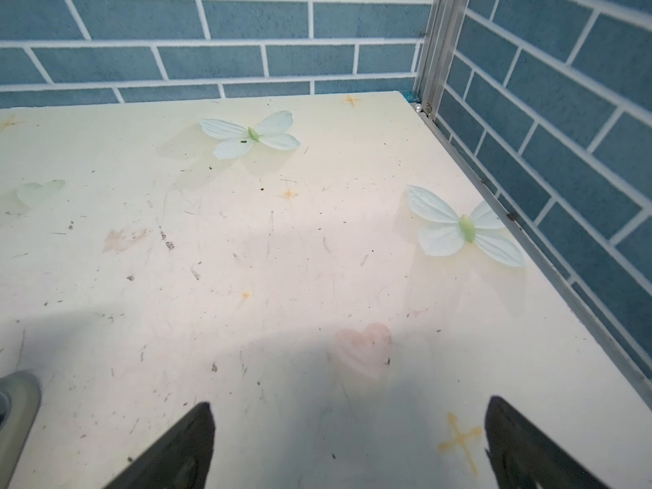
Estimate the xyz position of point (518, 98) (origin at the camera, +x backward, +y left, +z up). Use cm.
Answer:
(-28.1, -20.3, 14.4)

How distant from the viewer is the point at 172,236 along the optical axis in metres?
0.23

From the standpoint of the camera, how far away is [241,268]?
0.680 feet

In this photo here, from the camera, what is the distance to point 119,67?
348mm

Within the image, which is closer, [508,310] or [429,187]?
[508,310]

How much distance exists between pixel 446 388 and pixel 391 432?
0.04 metres

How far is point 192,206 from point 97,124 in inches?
7.56

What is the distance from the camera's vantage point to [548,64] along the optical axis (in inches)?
9.64

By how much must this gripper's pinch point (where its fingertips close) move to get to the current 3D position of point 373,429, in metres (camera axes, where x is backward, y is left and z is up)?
(-0.051, -0.021, -0.040)

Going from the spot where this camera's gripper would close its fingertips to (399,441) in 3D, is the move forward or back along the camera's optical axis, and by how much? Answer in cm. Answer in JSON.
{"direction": "forward", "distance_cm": 4.7}

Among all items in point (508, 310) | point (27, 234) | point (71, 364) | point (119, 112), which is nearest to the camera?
point (71, 364)

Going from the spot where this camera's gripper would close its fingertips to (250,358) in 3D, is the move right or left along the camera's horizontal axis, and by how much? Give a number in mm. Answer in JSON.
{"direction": "left", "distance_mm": 49}

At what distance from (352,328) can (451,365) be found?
65 mm

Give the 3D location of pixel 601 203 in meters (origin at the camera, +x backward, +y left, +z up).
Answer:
(-0.216, -0.230, 0.032)

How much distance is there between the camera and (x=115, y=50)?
0.34 meters

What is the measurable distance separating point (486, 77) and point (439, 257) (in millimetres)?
238

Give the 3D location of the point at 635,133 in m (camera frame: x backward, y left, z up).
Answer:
(-0.187, -0.224, 0.075)

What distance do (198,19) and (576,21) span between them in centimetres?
37.2

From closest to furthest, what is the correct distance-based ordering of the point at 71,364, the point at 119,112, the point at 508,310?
the point at 71,364
the point at 508,310
the point at 119,112

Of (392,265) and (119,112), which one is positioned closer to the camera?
(392,265)

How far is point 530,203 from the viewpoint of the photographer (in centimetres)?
28.1

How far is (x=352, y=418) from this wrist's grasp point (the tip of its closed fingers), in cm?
6.6

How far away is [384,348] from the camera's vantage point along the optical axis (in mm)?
171

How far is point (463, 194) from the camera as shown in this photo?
0.27 m

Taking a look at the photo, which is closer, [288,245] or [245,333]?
[245,333]

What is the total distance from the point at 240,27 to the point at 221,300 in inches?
12.40

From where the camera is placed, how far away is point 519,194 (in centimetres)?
29.3
